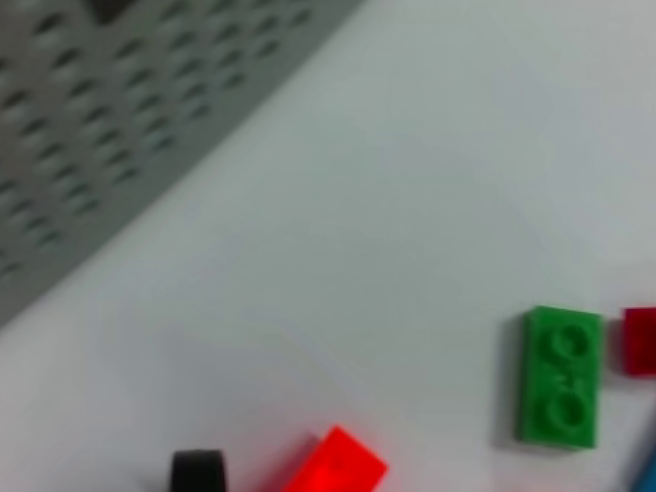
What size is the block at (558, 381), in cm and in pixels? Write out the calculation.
Physical span ≈ 3.1 cm
Endpoints: (554, 445), (564, 310)
Span in pixels = √((564 − 554)² + (445 − 310)²) = 135 px
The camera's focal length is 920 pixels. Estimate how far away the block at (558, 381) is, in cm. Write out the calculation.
Distance = focal length × physical span ÷ span in pixels = 920 × 3.1 ÷ 135 = 21.1 cm
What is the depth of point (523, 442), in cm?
22.2
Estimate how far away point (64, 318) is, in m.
0.229
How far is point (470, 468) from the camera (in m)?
0.221
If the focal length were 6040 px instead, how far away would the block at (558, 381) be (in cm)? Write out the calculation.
Distance = focal length × physical span ÷ span in pixels = 6040 × 3.1 ÷ 135 = 138.7 cm
